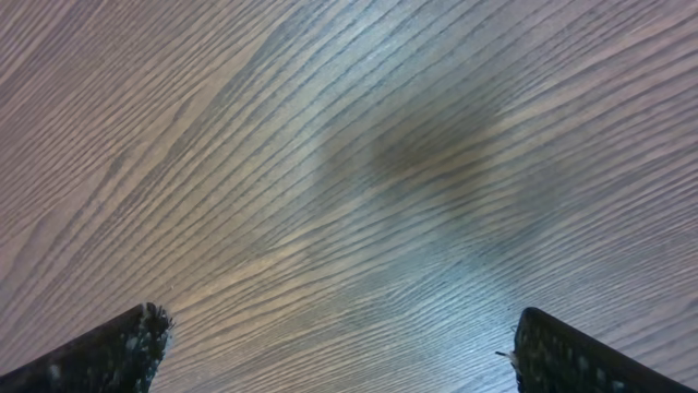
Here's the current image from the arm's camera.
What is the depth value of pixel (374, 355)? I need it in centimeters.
It's about 27.3cm away.
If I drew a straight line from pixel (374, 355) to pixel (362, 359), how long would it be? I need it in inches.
They're about 0.4in apart.
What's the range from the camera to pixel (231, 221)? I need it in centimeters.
I'd estimate 26.5cm.
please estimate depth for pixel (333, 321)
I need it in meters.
0.272m.
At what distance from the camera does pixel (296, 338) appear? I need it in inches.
I'd estimate 11.1in.
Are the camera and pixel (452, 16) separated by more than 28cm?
no
